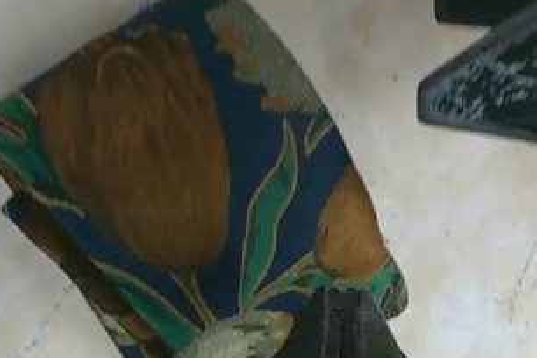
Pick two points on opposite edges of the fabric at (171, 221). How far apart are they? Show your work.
Actual size ≈ 7.4 cm
Opposite edges: (74, 281), (333, 122)
Size in pixels = √((333 − 74)² + (281 − 122)²) = 304 px
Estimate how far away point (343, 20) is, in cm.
24.8
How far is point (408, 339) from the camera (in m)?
0.28
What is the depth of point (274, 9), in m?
0.24
